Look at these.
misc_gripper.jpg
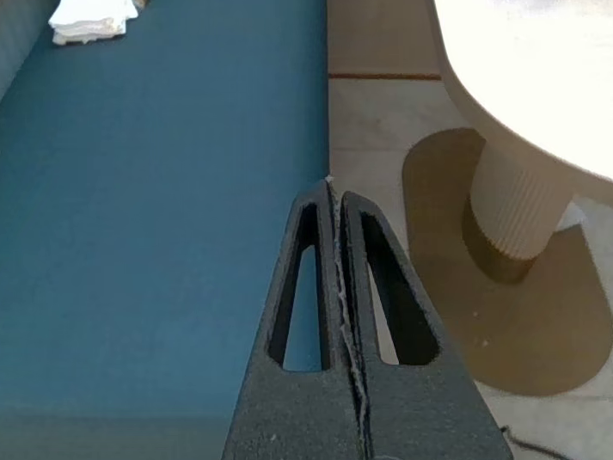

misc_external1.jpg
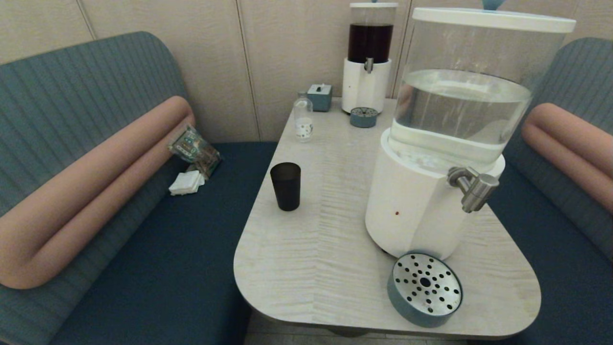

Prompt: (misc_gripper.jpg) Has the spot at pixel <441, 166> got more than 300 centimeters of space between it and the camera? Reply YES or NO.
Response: NO

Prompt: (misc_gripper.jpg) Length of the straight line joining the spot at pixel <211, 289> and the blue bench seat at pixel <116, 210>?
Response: ~17.2 centimeters

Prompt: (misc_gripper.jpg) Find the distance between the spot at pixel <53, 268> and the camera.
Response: ~61.6 centimeters

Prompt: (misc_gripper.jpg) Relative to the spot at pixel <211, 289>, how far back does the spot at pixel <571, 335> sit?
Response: ~46.6 centimeters

